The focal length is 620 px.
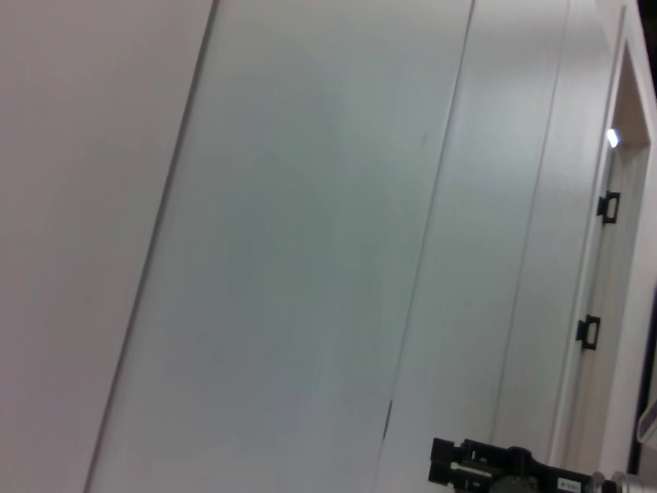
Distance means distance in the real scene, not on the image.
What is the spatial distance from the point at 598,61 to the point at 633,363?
789 mm

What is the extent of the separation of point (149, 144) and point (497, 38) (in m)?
0.558

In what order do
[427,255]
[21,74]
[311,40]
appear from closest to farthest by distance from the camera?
[21,74]
[311,40]
[427,255]

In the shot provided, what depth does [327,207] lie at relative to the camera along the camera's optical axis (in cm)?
57.9

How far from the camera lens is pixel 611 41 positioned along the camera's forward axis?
120.8 cm

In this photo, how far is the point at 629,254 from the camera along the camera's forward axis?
1.458 meters

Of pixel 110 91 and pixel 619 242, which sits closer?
pixel 110 91

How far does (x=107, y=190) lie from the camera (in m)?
0.406

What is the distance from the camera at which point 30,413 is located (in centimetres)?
38.2

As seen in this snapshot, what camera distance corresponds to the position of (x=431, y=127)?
70.9 cm

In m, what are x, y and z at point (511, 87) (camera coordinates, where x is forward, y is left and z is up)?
(0.870, -0.262, 0.223)

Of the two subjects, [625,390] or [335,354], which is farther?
[625,390]

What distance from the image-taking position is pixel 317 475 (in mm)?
631

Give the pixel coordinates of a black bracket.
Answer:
(493, 467)

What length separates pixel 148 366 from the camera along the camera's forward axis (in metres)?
0.458

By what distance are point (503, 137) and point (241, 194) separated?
499 millimetres

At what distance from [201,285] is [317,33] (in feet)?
0.774

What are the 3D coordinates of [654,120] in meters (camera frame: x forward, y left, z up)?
(1.535, -0.808, 0.313)
